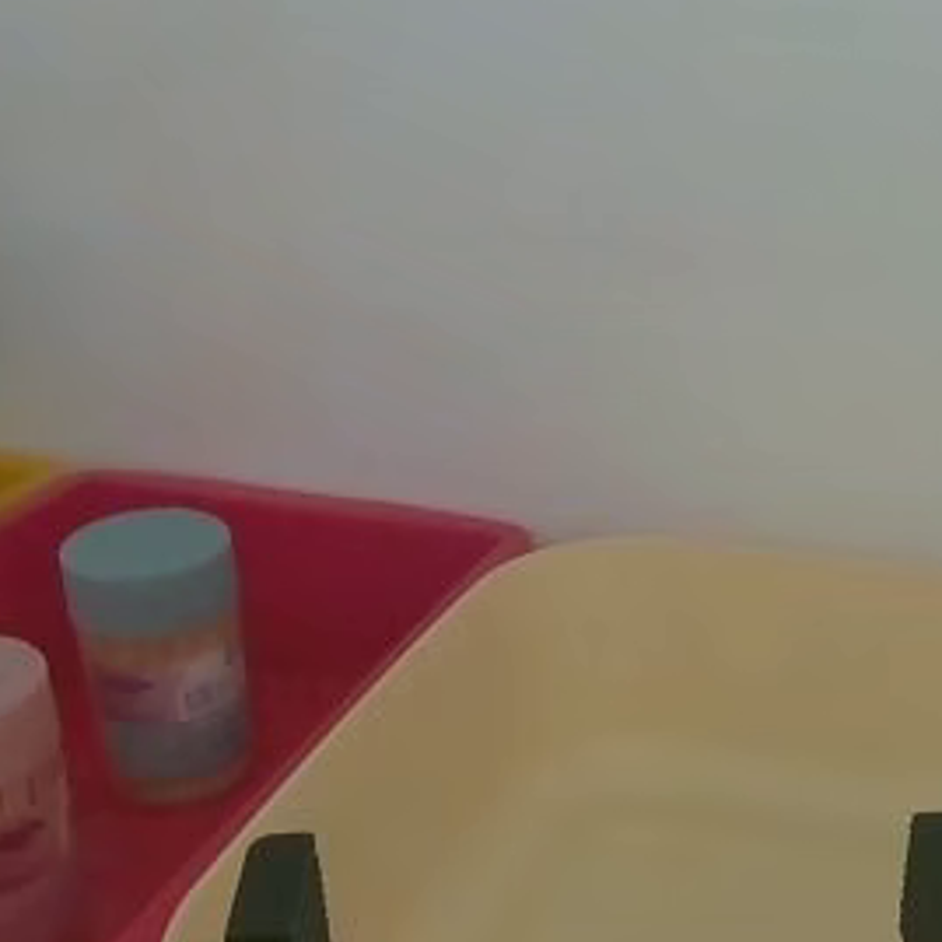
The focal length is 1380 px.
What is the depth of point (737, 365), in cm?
42.0
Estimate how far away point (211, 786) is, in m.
0.42
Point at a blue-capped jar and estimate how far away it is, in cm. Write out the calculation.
Location: (152, 590)
Edge pixels: (137, 511), (194, 796)
Span in pixels = sqrt((194 - 137)**2 + (796 - 511)**2) = 291 px
True span ~ 8.8 cm
Distance = focal length * true span / span in pixels = 1380 * 8.8 / 291 = 41.7 cm
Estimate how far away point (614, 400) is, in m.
0.44
